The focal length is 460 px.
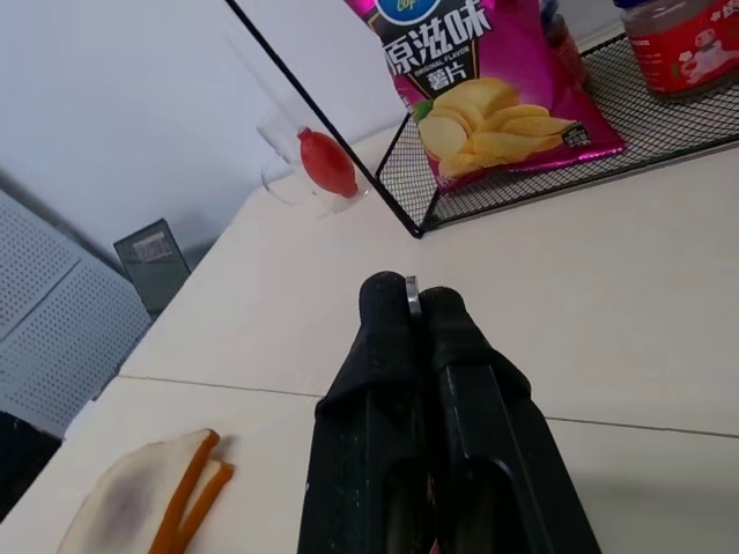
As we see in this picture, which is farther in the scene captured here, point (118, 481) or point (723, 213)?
point (118, 481)

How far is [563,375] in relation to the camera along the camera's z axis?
21.6 cm

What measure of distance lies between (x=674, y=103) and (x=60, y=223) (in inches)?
63.06

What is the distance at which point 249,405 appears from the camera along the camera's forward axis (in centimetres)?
36.8

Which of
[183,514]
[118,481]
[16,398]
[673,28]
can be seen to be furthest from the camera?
[16,398]

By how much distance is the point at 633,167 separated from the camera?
0.27 metres

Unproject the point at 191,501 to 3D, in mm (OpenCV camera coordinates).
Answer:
(-122, 154, 307)

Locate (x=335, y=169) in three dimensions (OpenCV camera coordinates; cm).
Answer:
(-3.6, -11.6, 48.9)

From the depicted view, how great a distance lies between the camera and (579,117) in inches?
11.16

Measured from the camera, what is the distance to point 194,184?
3.015ft

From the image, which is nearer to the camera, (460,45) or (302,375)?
(460,45)

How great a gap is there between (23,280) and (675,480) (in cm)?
162.5

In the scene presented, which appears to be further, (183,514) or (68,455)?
(68,455)

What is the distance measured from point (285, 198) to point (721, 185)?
0.55 meters

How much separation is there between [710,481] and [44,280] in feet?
5.36

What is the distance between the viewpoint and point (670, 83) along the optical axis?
0.28 meters

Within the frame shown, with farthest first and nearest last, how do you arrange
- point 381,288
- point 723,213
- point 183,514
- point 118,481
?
point 118,481, point 183,514, point 723,213, point 381,288

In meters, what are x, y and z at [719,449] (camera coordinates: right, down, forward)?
(0.124, 0.061, 0.161)

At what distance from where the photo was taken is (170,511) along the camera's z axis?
0.30 meters

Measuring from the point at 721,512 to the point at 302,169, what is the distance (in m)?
0.45

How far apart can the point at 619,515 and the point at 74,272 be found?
5.311 ft

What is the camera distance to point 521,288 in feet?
0.89

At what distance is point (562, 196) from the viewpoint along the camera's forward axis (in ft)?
0.99
